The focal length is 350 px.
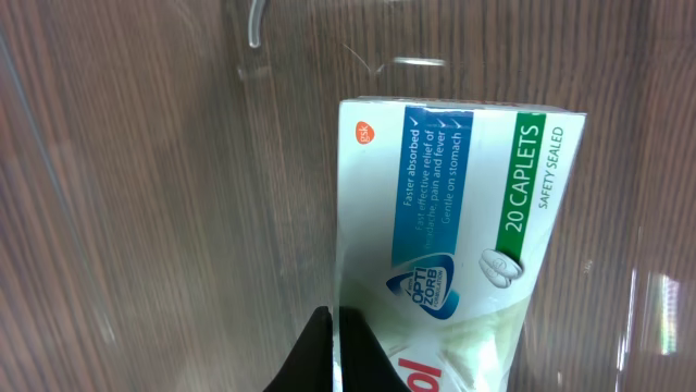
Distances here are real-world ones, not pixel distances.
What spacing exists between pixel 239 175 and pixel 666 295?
0.473 ft

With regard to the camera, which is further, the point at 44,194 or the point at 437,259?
the point at 44,194

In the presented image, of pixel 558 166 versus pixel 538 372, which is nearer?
pixel 558 166

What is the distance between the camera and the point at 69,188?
12.8 centimetres

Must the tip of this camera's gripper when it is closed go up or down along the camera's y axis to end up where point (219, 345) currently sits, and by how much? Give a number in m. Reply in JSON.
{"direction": "down", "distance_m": 0.025}

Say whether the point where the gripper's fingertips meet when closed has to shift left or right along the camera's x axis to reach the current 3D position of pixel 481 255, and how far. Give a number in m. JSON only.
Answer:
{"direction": "right", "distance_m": 0.031}

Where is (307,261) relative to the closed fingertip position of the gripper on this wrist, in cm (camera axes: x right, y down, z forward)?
(-1.3, -1.1, 2.9)

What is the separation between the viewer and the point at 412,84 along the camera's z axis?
10.3 centimetres

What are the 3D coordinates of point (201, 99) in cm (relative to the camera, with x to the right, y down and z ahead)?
(-4.6, -3.0, 11.2)

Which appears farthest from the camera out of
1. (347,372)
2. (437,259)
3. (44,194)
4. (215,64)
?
(44,194)

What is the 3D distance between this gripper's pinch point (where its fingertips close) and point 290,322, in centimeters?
4.5

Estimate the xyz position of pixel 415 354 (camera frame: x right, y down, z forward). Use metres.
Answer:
(0.018, 0.041, 0.091)

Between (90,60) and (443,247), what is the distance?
0.402 feet

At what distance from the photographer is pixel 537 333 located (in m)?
0.12

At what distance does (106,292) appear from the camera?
0.14 m

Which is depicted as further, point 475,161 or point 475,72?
point 475,72

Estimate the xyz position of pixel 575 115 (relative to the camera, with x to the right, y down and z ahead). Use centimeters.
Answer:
(4.6, -1.6, 7.0)

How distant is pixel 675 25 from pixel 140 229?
0.573 ft

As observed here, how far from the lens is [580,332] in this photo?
12.0 centimetres

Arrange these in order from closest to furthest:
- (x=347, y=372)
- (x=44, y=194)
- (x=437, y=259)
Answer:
1. (x=347, y=372)
2. (x=437, y=259)
3. (x=44, y=194)

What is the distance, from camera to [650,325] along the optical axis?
0.12 metres

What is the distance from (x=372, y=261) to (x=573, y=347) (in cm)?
9.0

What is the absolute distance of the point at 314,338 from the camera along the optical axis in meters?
0.07

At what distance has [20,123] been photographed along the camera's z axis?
123mm

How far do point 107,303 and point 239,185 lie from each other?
7.9cm

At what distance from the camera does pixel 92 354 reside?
15.0 centimetres
